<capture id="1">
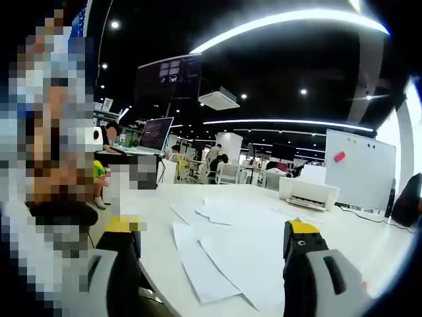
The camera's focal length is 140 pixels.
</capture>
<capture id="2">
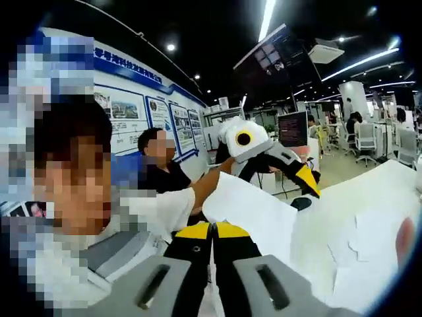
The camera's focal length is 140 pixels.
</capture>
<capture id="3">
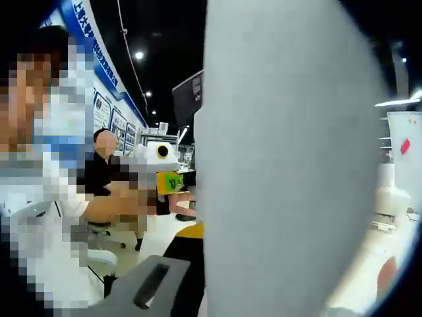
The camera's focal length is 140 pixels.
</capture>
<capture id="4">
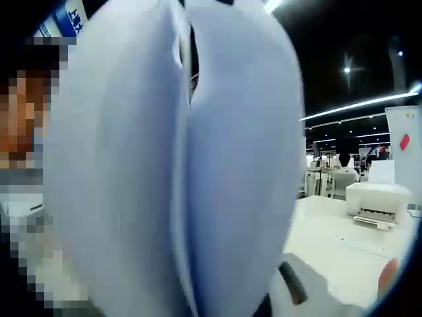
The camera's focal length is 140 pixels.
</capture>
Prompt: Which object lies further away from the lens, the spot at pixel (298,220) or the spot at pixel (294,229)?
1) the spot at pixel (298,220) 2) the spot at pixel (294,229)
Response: 1)

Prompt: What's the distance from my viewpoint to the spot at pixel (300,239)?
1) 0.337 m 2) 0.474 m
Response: 1)

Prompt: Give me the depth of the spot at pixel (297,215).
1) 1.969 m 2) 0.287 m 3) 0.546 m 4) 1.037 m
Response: 3)

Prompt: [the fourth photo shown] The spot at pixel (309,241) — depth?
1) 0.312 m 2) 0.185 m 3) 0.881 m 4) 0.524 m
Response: 1)

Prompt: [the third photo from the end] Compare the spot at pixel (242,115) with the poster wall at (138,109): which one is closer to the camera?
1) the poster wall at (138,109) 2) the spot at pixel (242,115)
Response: 1)

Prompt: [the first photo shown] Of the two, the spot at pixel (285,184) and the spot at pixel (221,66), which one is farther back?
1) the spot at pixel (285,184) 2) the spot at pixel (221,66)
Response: 2)

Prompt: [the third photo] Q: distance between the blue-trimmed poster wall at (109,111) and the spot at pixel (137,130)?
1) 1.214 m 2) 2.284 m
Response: 2)

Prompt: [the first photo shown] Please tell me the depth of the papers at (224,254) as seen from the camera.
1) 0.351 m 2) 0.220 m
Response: 2)

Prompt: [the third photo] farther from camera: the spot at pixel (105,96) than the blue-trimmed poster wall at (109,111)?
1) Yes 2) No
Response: 2)

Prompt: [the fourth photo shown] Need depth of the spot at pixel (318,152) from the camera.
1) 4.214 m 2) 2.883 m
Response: 2)

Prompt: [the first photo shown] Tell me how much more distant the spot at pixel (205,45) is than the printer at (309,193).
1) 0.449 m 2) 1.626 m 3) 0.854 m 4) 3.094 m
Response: 3)

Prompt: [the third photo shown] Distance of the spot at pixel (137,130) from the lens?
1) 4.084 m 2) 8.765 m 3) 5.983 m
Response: 1)

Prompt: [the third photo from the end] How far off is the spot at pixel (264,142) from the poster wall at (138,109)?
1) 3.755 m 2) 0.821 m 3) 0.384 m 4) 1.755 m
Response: 4)

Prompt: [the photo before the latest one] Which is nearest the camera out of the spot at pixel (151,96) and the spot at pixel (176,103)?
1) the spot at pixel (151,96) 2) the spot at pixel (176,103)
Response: 2)

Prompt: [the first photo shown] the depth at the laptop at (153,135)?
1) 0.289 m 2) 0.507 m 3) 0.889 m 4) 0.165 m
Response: 3)

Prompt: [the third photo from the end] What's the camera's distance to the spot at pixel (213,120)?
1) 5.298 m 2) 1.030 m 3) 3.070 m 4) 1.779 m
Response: 1)

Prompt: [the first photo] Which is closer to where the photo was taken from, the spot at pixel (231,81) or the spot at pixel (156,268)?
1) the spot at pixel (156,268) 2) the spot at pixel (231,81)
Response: 1)

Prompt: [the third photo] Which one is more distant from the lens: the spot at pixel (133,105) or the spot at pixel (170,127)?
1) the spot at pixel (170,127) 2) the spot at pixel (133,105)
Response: 1)

